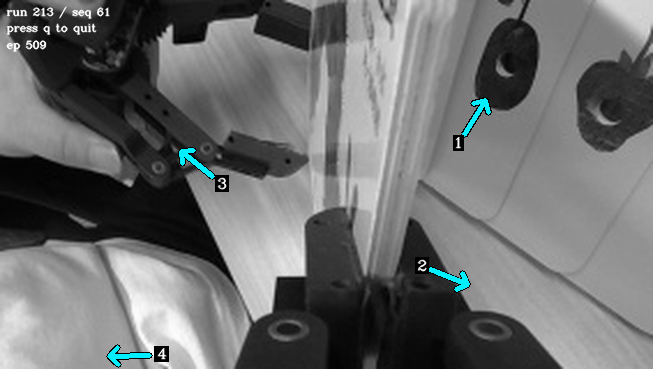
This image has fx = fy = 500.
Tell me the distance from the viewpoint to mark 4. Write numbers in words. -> Twenty-eight centimetres.
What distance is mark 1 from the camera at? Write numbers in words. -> Twenty-two centimetres.
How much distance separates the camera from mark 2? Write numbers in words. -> Twenty-one centimetres.
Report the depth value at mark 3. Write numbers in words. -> Twenty centimetres.
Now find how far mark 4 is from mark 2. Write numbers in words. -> Twenty-one centimetres.
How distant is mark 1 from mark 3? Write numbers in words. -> Thirteen centimetres.
